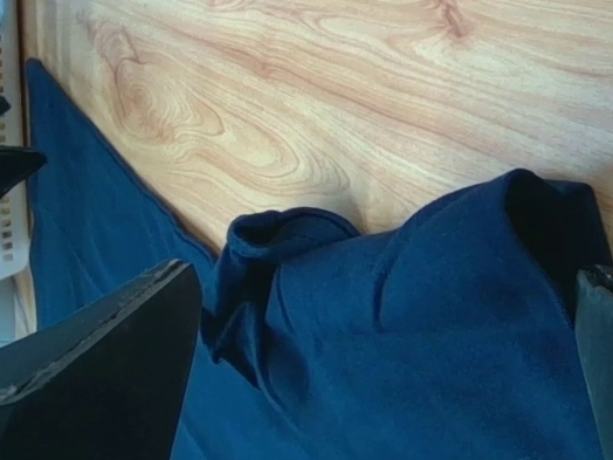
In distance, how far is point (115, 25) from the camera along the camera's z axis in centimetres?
42.5

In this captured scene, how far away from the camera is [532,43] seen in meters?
0.159

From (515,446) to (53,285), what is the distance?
0.531 metres

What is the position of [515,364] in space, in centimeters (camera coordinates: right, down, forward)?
(4.9, 3.1, 17.3)

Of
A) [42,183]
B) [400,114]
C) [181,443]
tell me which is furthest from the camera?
[42,183]

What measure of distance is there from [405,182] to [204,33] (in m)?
0.148

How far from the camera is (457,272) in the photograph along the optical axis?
0.174 meters

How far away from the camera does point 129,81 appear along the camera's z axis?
1.360 ft

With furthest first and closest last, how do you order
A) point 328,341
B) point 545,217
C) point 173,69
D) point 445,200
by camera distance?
point 173,69
point 328,341
point 445,200
point 545,217

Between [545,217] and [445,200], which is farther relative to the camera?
[445,200]

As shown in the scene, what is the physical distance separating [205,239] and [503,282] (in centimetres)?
19.8

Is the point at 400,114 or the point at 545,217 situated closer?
the point at 545,217

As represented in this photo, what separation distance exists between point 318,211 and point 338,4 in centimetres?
6.4

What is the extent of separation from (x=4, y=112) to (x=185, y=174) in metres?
0.298

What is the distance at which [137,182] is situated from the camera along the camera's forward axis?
0.412 meters

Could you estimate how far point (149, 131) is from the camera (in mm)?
392

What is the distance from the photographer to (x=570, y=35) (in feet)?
0.490

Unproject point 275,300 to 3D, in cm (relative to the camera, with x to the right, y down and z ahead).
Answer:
(-0.9, 2.3, 25.4)

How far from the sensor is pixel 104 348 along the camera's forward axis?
106 millimetres

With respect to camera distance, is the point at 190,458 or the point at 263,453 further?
the point at 190,458

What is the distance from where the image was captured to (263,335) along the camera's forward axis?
266 mm

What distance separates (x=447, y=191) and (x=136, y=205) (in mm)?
262

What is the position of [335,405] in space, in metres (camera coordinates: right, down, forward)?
(0.010, 0.055, 0.242)
